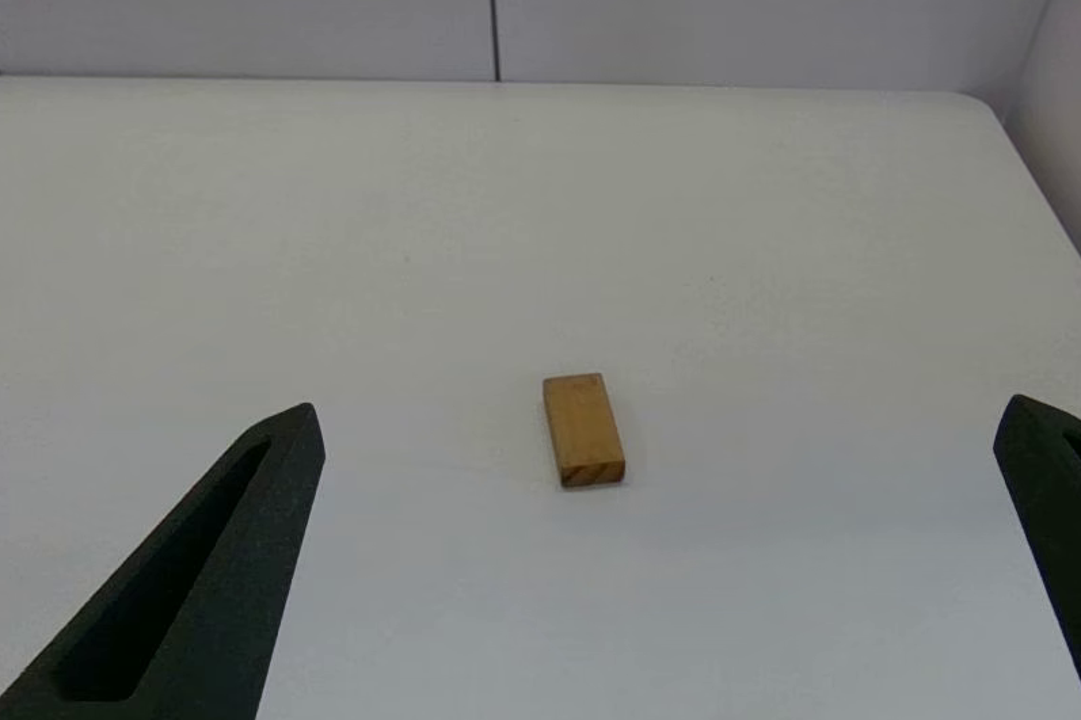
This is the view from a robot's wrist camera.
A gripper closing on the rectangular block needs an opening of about 31 millimetres.
